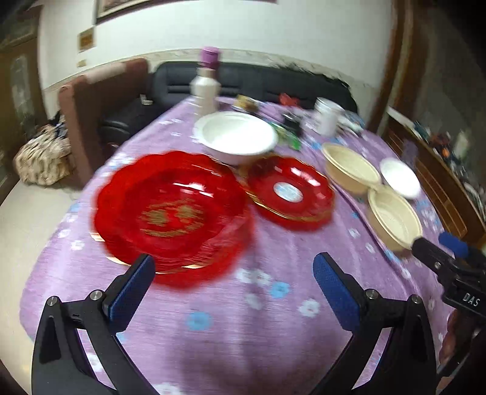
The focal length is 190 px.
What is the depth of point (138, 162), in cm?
27.0
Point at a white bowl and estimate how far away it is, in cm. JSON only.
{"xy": [233, 137], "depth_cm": 39.4}
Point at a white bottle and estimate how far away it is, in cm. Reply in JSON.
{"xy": [205, 87], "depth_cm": 39.3}
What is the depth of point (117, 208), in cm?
22.0
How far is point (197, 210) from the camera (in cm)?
26.8
